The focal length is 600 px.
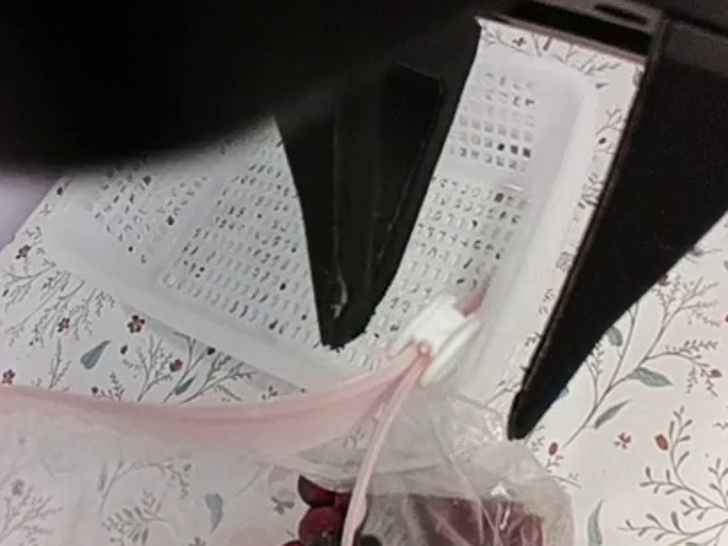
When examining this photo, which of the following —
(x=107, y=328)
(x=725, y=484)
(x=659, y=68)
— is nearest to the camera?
(x=659, y=68)

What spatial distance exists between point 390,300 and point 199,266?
0.551ft

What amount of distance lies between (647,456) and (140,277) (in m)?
0.419

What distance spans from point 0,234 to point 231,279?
1.017ft

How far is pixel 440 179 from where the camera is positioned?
1.574 ft

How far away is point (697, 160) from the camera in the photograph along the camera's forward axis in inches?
2.62

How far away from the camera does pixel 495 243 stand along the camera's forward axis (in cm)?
43.8

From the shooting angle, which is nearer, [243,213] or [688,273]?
[688,273]

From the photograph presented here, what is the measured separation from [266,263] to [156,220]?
0.131 meters

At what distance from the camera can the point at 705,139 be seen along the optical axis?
0.065 meters

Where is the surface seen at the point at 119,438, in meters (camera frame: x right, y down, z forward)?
(-0.188, 0.129, 0.430)

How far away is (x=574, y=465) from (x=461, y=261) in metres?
0.167

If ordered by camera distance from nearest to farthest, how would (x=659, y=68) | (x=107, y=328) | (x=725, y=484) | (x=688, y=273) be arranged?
(x=659, y=68) → (x=725, y=484) → (x=688, y=273) → (x=107, y=328)

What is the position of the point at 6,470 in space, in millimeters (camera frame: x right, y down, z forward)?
(-298, 169, 427)

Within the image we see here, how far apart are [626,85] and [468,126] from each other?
0.146 m

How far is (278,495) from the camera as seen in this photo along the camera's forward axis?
393mm

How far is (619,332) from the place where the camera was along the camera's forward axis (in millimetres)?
382

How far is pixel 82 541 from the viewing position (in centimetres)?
38.6

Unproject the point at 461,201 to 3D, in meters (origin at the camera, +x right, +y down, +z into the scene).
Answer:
(0.076, -0.055, 0.463)

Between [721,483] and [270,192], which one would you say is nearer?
[721,483]

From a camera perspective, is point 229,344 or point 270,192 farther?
point 270,192

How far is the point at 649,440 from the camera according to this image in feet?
1.115

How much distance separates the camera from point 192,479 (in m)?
0.406
